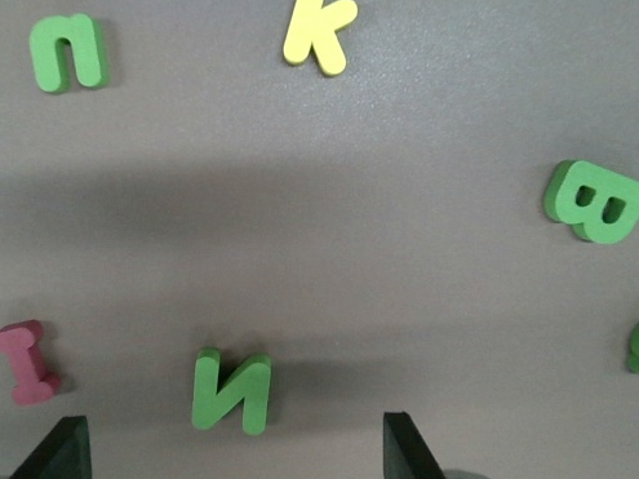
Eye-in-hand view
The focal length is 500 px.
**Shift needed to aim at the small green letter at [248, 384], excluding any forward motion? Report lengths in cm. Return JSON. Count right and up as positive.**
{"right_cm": 0.3, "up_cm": 0.0}

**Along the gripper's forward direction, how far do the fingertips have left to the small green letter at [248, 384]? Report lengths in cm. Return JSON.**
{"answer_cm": 3.1}

